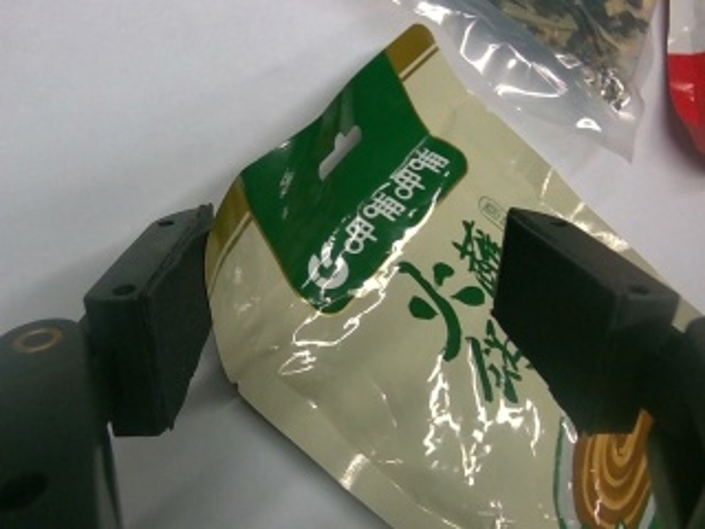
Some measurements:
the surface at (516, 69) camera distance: 7.1 in.
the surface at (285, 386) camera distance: 4.8 in.
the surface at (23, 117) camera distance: 4.7 in.
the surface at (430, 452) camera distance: 5.0 in.
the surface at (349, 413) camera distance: 5.0 in.
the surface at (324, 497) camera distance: 4.7 in.
